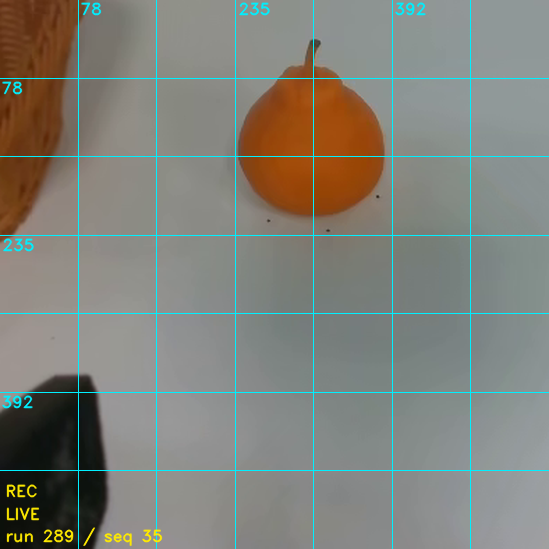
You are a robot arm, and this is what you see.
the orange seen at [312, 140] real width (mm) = 80
